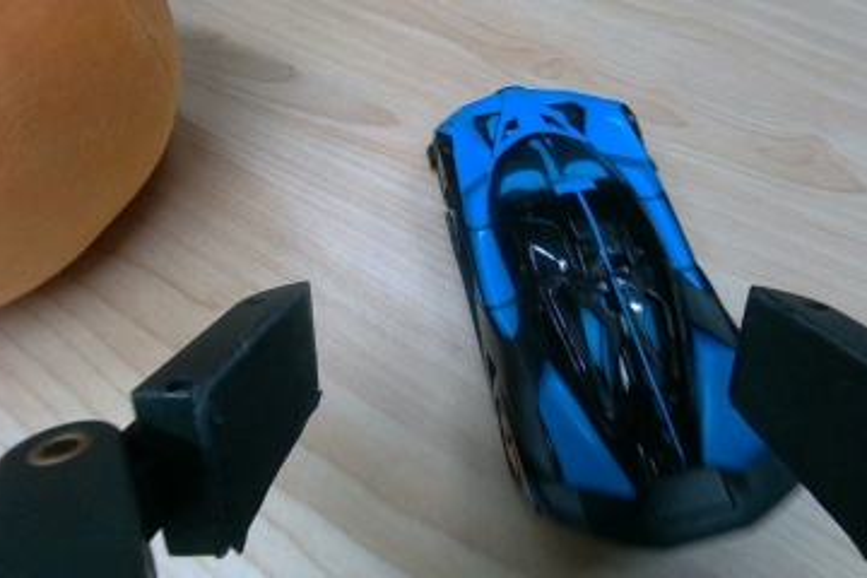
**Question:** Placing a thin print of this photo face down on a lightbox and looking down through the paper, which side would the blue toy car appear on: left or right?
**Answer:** left

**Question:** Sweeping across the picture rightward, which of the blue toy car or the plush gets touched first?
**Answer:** the plush

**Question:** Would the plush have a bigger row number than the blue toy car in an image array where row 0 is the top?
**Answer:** no

